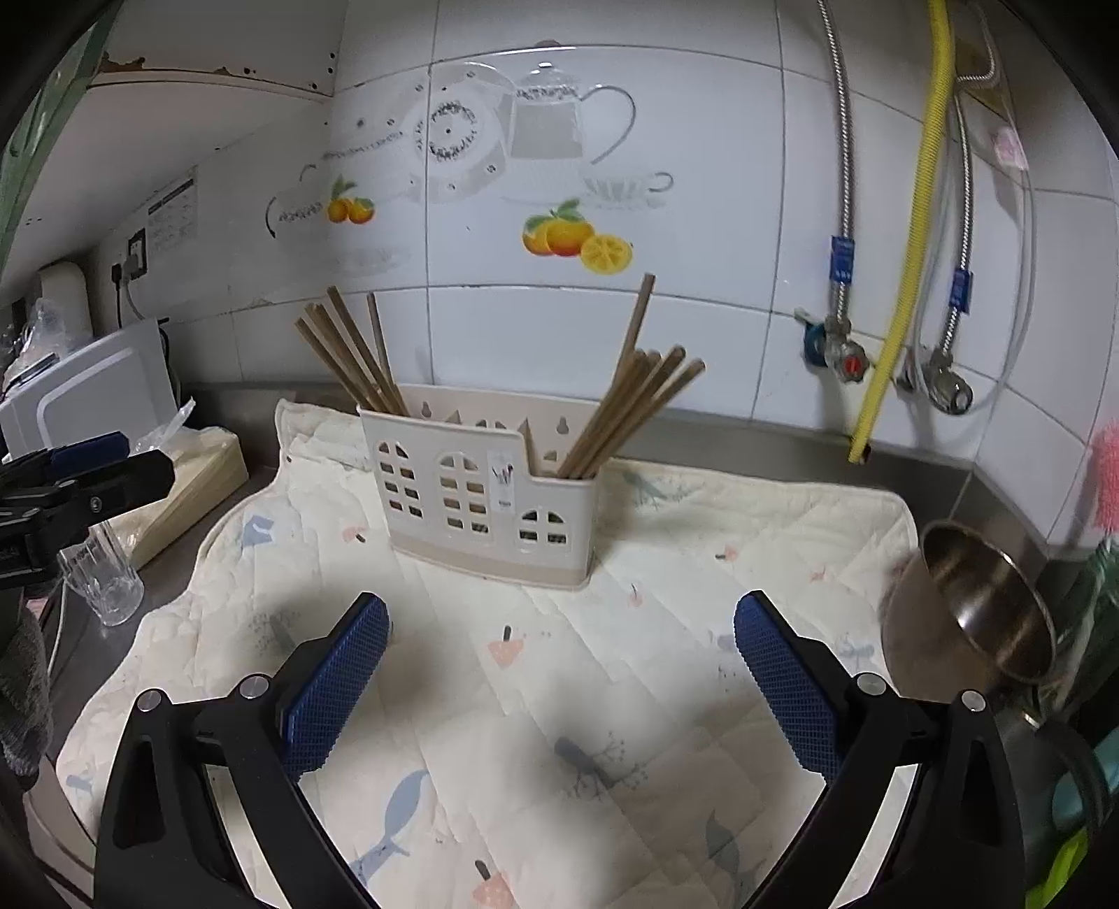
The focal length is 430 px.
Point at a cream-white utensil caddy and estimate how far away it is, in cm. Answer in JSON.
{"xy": [468, 500], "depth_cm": 32.2}
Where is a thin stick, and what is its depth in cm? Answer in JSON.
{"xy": [305, 329], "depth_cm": 25.7}
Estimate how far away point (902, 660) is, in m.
0.234
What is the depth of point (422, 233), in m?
0.358
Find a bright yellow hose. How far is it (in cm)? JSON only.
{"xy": [899, 326], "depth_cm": 28.7}
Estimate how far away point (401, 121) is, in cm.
29.5
